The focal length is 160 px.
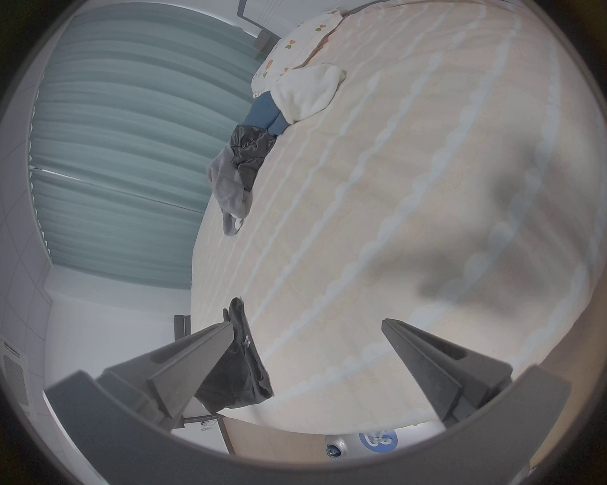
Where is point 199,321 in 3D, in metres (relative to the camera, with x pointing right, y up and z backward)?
(-0.578, -0.435, -0.764)

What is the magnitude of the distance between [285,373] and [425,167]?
31.3 cm

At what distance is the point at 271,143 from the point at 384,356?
48.9 cm

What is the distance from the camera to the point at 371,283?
146mm

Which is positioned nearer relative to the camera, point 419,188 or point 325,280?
point 419,188

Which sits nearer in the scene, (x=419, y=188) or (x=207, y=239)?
(x=419, y=188)

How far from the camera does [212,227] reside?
82.0cm

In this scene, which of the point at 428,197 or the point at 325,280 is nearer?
the point at 428,197

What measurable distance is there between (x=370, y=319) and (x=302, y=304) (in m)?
0.098

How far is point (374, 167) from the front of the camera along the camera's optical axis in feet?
0.535

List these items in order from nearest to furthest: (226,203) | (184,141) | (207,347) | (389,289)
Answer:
(207,347)
(389,289)
(226,203)
(184,141)

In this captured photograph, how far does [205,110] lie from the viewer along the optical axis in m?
0.992

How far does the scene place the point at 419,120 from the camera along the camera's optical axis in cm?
12.4

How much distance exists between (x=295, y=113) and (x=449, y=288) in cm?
37.9

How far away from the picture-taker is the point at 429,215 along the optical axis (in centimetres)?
11.5

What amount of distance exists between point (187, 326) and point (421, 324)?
294.7 cm

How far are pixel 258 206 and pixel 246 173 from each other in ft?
0.421

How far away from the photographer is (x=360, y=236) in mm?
165

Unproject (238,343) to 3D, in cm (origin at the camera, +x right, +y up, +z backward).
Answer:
(-14.7, -22.8, -32.2)

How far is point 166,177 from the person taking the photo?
3.968 feet

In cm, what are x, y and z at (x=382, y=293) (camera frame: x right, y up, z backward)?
(7.1, -4.6, -13.6)

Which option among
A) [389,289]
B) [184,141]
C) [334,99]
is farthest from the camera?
[184,141]

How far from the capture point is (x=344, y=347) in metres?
0.151
